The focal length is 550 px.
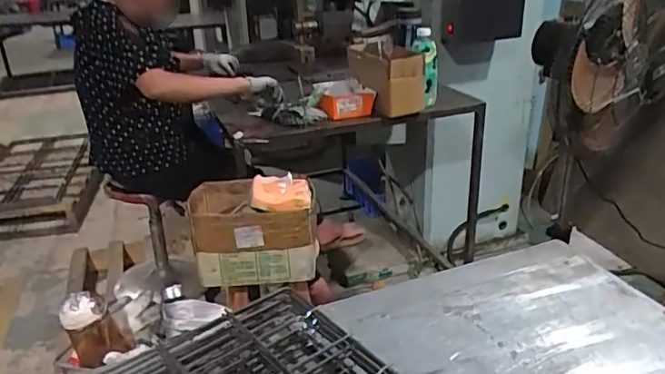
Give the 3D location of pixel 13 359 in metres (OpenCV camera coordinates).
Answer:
(-1.106, 0.600, 1.889)

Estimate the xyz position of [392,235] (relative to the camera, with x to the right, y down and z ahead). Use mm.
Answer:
(291, 234, 2630)

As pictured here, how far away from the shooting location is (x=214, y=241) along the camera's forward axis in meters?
1.233

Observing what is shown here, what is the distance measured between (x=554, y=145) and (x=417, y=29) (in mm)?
1270

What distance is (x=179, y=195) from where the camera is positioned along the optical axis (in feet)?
6.269

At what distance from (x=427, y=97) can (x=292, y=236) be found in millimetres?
797

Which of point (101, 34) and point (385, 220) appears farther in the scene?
point (385, 220)

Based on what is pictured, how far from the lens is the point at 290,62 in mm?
2278

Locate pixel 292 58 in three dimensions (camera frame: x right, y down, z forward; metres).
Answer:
(-0.159, -0.517, 2.192)

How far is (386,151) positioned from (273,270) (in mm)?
1208

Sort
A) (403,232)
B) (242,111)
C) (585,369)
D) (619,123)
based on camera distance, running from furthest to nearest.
1. (403,232)
2. (242,111)
3. (619,123)
4. (585,369)

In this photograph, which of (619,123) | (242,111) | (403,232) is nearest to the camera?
(619,123)

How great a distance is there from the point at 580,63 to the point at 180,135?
119.9 cm

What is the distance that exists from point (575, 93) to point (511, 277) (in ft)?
2.139

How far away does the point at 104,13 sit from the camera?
155.9 cm

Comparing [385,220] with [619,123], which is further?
[385,220]

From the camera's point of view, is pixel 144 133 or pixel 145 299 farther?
pixel 144 133

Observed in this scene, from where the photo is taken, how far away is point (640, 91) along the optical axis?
122.9 centimetres

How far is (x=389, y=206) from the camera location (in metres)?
2.656

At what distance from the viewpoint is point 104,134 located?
176.7 centimetres

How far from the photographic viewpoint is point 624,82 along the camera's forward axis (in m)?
1.264

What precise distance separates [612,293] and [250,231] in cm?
74.9

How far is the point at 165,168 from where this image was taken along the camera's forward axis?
186.0 cm
